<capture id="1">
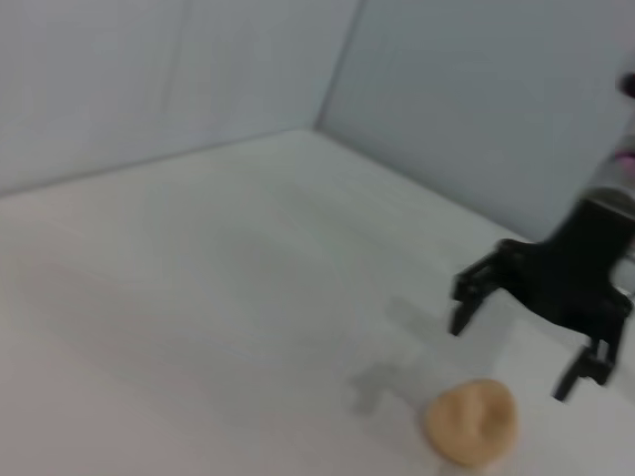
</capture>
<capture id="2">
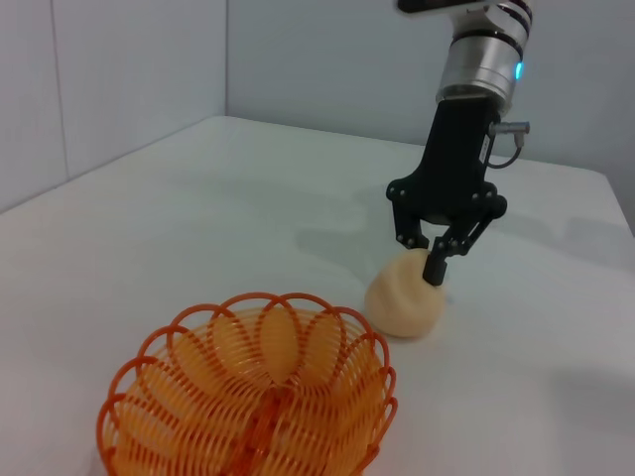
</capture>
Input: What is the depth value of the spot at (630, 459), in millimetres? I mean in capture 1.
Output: 544 mm
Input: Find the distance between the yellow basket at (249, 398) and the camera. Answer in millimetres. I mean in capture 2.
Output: 349 mm
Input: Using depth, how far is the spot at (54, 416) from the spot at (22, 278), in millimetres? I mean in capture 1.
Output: 128 mm
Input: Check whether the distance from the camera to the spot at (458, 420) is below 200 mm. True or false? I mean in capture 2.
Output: false
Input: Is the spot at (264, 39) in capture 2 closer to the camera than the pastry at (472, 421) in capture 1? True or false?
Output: false
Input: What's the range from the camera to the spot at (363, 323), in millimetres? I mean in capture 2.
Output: 378 mm
